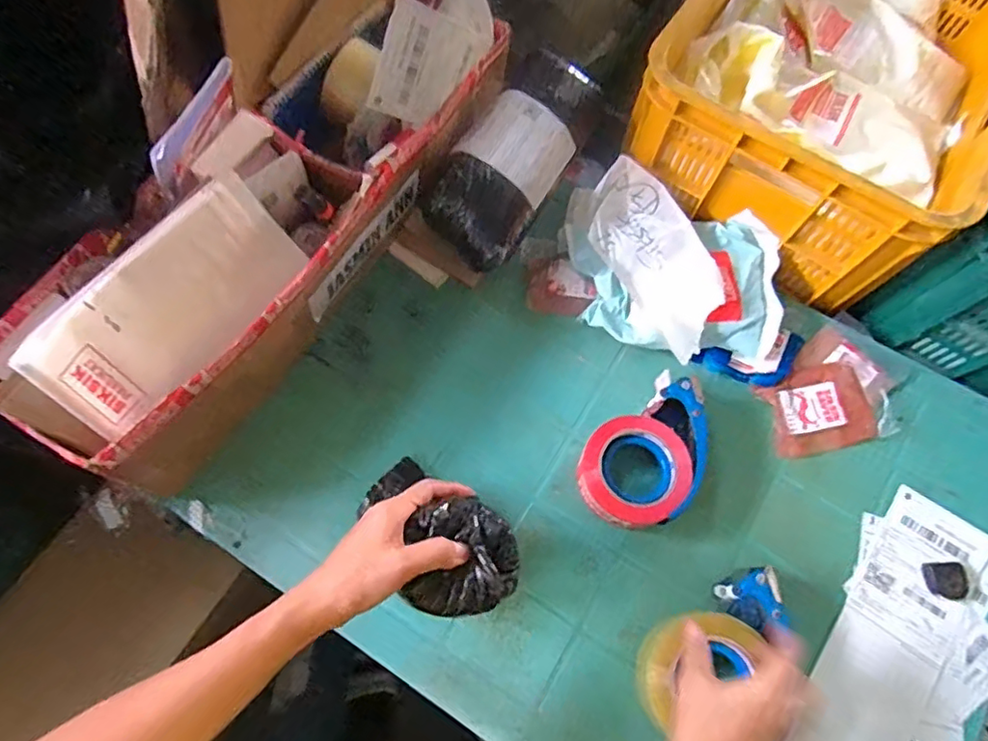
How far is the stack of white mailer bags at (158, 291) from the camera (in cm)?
51.1
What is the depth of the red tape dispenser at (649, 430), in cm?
62.6
